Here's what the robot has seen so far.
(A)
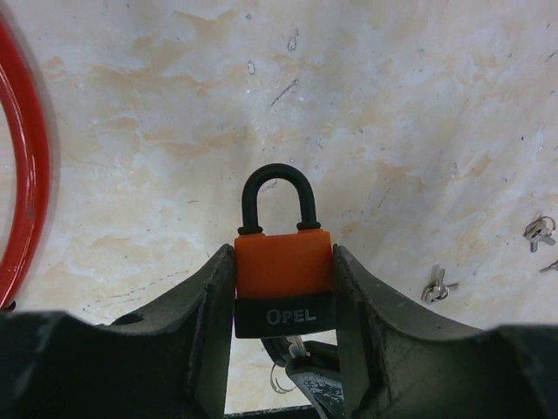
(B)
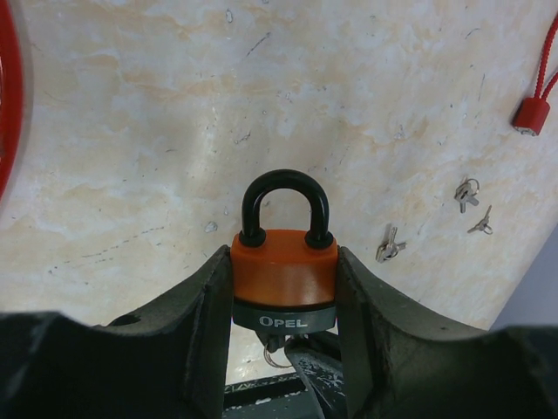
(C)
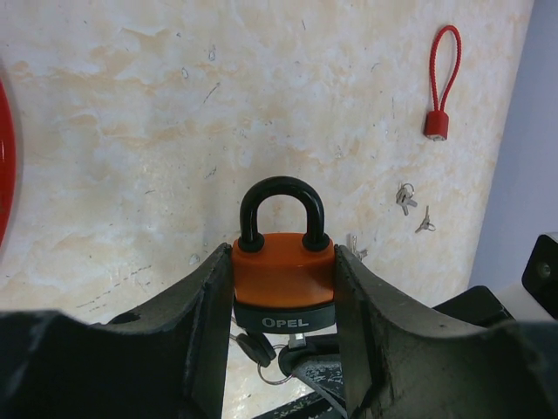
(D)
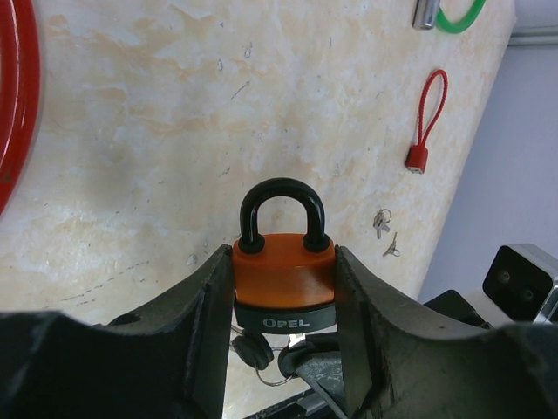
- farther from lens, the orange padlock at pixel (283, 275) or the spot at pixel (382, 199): spot at pixel (382, 199)
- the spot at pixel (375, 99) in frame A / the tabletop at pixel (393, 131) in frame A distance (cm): 2.6
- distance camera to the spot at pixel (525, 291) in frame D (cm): 20.9
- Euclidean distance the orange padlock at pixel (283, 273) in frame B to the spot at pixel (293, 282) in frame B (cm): 0.6
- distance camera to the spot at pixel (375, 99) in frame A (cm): 20.2
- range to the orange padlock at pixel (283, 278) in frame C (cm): 12.9
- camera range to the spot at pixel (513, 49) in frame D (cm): 71.5
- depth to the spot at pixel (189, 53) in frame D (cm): 19.4
